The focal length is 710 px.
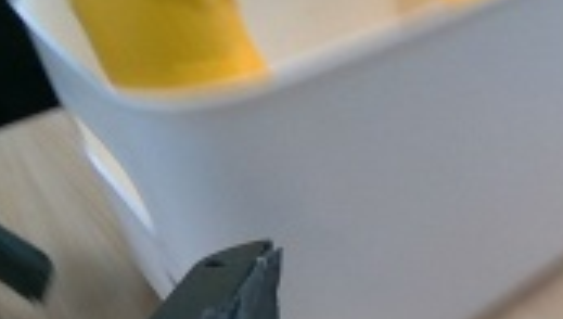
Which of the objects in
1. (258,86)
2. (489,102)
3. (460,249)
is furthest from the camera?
(460,249)

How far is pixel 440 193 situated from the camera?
25.1 centimetres

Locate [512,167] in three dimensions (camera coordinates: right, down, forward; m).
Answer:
(0.090, 0.003, 0.268)

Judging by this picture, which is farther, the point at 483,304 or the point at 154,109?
the point at 483,304

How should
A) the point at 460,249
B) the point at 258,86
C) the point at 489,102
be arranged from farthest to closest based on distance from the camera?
the point at 460,249
the point at 489,102
the point at 258,86

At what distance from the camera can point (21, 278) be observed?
339 millimetres

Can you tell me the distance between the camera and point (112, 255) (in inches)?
16.37

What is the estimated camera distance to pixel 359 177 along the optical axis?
0.227 m

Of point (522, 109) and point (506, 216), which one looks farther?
point (506, 216)

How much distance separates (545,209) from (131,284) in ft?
0.715

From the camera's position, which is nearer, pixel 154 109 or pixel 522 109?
pixel 154 109

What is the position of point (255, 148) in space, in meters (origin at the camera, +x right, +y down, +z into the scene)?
(-0.006, -0.003, 0.205)

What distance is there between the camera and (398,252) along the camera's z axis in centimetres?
25.2

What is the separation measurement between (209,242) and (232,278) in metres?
0.135

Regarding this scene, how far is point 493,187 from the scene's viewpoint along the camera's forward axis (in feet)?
0.874

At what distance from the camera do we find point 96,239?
0.435 meters

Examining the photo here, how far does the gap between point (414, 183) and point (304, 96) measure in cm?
6.0

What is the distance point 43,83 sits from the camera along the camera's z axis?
135.9cm

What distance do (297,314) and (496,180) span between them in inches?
3.64

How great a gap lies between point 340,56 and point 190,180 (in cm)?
5.6

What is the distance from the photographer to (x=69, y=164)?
0.526m

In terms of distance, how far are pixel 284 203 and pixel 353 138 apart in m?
0.029

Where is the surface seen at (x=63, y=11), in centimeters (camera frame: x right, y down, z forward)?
(-8.8, -6.0, 32.5)
